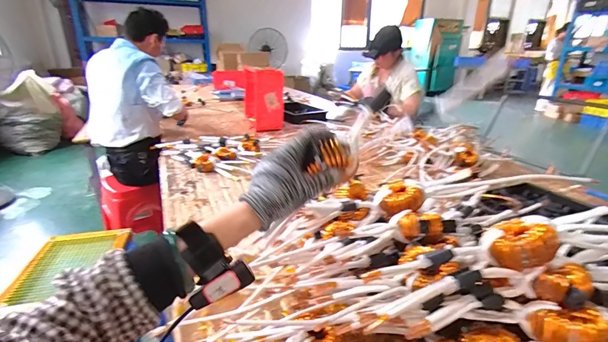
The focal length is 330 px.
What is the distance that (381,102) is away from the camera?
195.8cm

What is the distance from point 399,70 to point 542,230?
1805 mm

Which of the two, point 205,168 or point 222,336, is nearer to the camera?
point 222,336

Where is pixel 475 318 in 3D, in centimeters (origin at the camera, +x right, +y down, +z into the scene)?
(21.0, 18.1, 40.2)

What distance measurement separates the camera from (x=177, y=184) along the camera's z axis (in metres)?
1.020

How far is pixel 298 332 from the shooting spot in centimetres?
45.1

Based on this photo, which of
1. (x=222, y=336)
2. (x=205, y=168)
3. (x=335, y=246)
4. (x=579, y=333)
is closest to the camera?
(x=579, y=333)

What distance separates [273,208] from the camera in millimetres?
358

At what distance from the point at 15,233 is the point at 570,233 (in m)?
2.607

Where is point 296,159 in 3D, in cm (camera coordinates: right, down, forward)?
(-0.9, -1.3, 37.9)

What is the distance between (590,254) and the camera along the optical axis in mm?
429

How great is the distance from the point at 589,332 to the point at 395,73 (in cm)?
185.2

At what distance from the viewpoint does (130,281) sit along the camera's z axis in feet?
0.971

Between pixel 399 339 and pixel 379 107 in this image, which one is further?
pixel 379 107

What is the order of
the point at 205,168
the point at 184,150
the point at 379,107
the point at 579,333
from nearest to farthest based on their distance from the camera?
1. the point at 579,333
2. the point at 205,168
3. the point at 184,150
4. the point at 379,107

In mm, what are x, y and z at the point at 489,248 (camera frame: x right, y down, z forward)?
(232, 97, 409)

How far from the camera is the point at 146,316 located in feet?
0.981

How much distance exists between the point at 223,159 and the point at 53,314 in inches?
34.22

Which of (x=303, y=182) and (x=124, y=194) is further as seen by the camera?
(x=124, y=194)

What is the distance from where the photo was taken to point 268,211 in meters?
0.354

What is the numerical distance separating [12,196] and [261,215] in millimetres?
2700

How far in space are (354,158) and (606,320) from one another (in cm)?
32.3

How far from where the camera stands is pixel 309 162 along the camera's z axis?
15.56 inches
